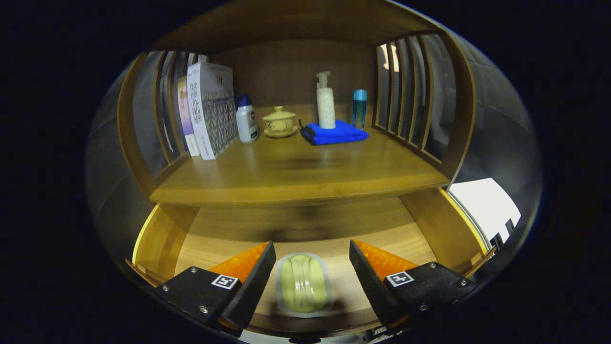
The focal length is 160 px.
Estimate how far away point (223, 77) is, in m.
0.25
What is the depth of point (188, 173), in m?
0.23
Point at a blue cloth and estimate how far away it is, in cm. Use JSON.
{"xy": [321, 136], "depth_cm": 31.9}
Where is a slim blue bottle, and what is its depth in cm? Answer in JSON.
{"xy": [359, 104], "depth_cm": 34.1}
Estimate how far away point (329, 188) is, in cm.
19.6
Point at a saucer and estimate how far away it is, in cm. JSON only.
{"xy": [283, 134], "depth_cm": 35.2}
